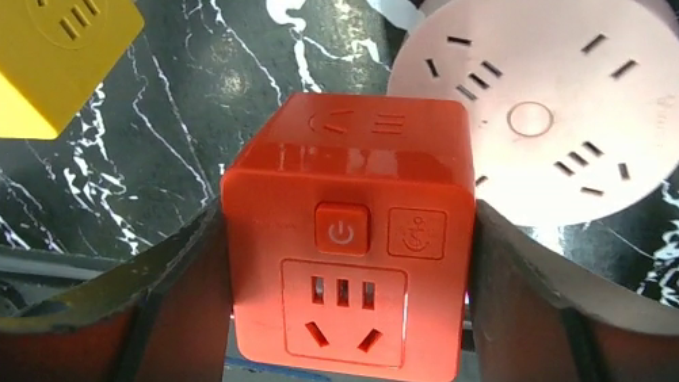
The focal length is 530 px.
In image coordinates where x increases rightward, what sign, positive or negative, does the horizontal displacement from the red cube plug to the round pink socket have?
positive
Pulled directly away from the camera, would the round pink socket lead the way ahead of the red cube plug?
yes
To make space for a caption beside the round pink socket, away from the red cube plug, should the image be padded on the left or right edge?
right
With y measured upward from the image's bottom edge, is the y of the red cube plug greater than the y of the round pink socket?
no
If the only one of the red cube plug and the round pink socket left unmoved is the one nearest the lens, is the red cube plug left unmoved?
yes
